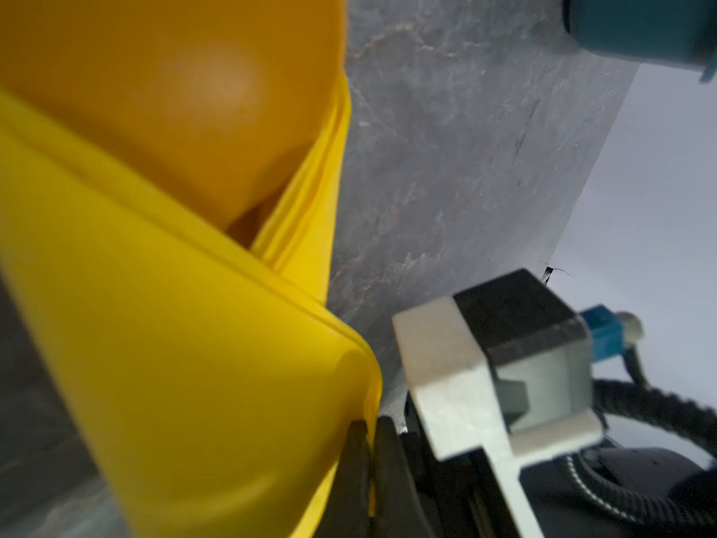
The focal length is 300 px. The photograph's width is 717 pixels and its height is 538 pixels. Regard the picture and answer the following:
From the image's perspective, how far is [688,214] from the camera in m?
0.409

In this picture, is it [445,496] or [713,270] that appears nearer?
[445,496]

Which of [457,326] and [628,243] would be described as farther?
[628,243]

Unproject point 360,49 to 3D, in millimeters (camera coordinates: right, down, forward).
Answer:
(0, -51, 75)

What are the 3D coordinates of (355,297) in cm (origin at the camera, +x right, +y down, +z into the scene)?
(-0.1, 1.0, 12.1)

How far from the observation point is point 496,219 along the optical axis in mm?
207

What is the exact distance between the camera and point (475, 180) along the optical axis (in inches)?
6.12

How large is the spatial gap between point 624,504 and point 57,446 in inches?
7.29

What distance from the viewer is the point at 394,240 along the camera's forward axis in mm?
124

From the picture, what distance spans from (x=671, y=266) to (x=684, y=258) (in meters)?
0.018

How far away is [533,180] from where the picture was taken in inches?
9.12

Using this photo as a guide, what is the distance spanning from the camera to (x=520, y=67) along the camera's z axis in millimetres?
140

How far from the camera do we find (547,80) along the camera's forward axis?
0.171 meters

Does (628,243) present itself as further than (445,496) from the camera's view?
Yes

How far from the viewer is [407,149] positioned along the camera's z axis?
106 millimetres

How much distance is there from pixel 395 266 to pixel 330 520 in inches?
3.54

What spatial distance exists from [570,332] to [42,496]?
121 millimetres

